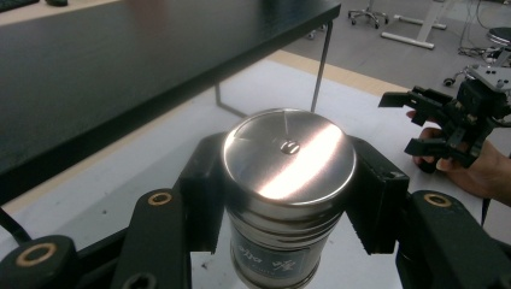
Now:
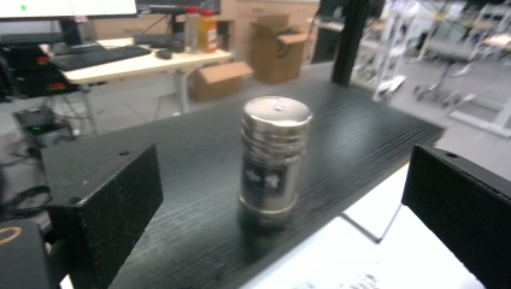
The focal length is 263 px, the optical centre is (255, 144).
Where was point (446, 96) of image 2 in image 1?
[378, 16]
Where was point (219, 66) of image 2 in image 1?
hidden
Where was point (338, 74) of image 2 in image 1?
[267, 4]
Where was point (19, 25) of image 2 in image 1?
out of view
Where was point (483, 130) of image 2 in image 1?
[412, 44]
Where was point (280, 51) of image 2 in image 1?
out of view
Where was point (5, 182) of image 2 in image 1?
out of view
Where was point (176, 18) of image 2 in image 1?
out of view
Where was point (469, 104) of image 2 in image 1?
[398, 21]
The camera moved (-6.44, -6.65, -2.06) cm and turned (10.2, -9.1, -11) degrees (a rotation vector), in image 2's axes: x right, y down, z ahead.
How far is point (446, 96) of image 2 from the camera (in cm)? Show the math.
Same point in image 1: (378, 16)
Lens distortion: small
Corrected for the turn = (378, 16) rotated by (-10.2, 9.1, 11) degrees = (443, 90)
Disparity in y = 90 − 96 = -6 px, too small to triangulate
Depth ≈ 289.0 cm
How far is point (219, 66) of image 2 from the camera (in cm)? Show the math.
Same point in image 1: hidden, so can't triangulate
Depth ≈ 232.8 cm
